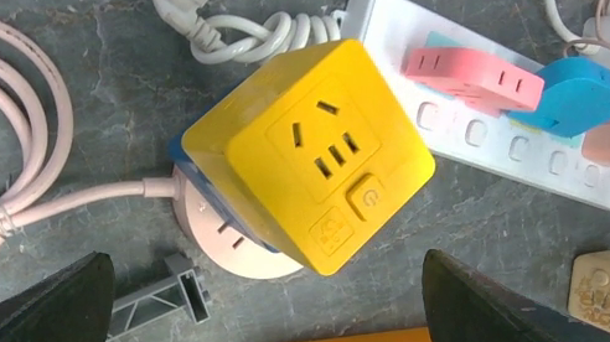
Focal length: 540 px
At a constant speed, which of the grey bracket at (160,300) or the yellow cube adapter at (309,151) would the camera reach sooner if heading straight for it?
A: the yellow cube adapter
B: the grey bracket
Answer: A
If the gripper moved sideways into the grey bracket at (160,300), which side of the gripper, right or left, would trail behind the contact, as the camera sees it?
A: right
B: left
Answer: A
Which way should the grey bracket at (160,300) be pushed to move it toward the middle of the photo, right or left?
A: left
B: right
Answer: B
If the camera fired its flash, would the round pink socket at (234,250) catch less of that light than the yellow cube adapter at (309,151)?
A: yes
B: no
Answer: A
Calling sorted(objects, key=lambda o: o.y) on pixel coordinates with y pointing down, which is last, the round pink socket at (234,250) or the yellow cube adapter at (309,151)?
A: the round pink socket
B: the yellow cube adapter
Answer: A
